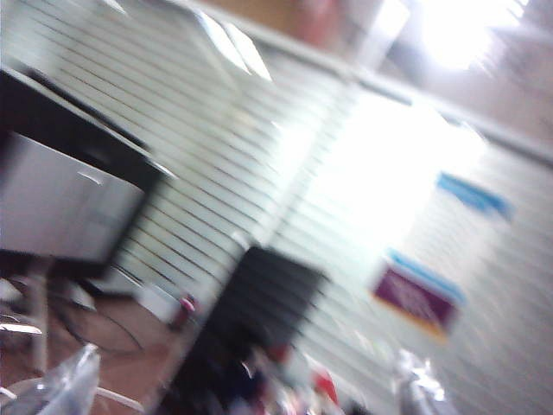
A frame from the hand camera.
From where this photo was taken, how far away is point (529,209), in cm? The depth is 144.8 cm.
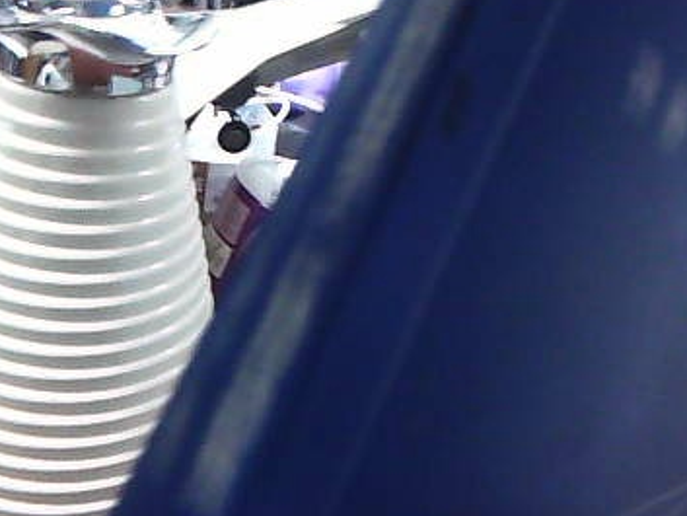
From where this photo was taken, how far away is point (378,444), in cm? The depth is 7.0 cm.
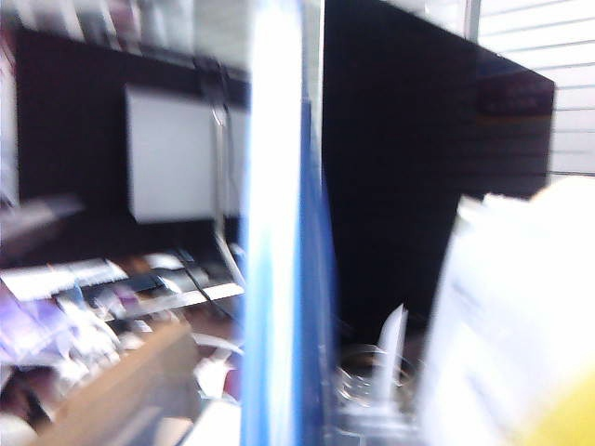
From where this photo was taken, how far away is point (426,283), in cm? The depth is 54.3 cm.
